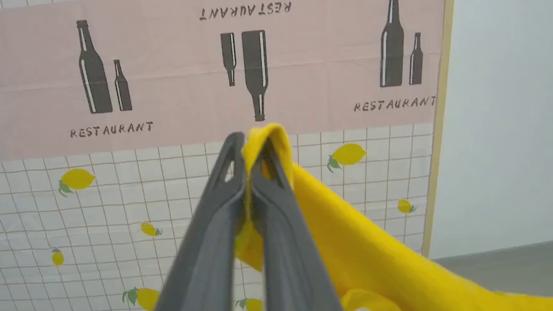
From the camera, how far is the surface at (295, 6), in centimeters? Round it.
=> around 58 centimeters
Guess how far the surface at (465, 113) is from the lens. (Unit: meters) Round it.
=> around 0.93 meters
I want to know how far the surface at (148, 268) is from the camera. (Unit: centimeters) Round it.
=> around 76 centimeters
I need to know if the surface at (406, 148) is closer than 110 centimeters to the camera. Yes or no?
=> yes
